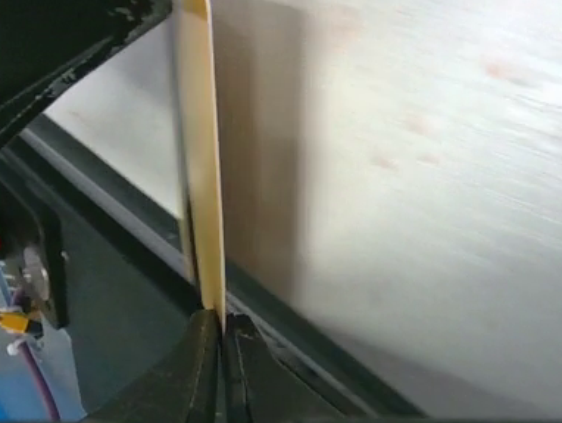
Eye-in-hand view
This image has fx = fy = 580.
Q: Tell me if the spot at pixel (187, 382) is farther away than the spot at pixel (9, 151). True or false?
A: False
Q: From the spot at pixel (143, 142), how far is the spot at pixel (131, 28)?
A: Approx. 6.4 centimetres
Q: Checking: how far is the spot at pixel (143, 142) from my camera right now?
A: Approx. 18.4 centimetres
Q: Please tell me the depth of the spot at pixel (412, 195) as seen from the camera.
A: Approx. 10.8 centimetres
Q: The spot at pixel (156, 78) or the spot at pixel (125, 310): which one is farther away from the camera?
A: The spot at pixel (125, 310)
